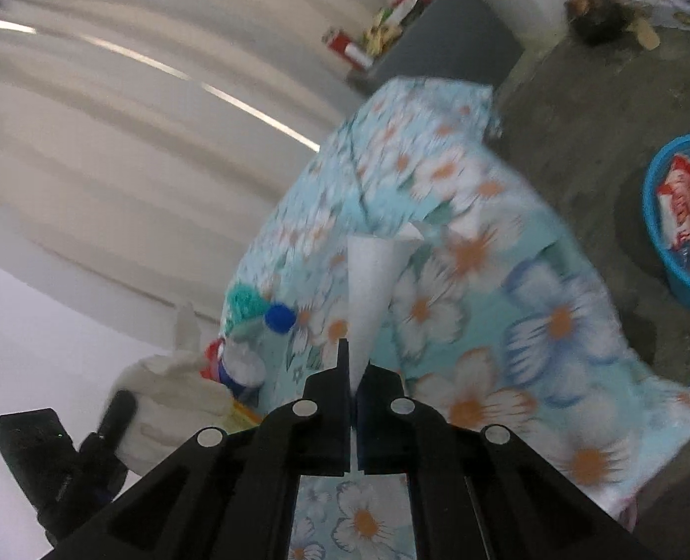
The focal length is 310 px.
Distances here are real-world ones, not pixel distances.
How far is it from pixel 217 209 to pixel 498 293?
1353mm

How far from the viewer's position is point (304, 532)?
0.593ft

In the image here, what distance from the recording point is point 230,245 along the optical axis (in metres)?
1.401

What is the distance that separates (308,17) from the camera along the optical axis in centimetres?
89.6

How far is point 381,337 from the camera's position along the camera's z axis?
20.9 centimetres

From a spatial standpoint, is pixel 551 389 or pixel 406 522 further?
pixel 406 522

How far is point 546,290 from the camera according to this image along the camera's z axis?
12.9 centimetres

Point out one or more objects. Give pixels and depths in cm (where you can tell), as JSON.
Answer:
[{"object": "concrete floor", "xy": [601, 109]}, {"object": "flat white paper sheet", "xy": [370, 288]}, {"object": "floral bed", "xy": [552, 343], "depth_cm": 11.6}]

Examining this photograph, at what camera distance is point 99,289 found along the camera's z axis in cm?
121.4

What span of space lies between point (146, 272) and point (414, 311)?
1580 millimetres

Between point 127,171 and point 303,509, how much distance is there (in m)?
1.418

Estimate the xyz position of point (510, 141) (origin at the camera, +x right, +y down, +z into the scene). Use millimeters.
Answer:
(509, -426, 777)

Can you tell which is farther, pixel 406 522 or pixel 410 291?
pixel 410 291

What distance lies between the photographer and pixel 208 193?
1.227 meters

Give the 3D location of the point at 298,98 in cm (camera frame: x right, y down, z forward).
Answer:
(-18.7, -71.0, 103.9)

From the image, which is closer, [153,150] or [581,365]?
[581,365]

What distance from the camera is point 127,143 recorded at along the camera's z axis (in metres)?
0.967

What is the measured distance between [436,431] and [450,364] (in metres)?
0.102
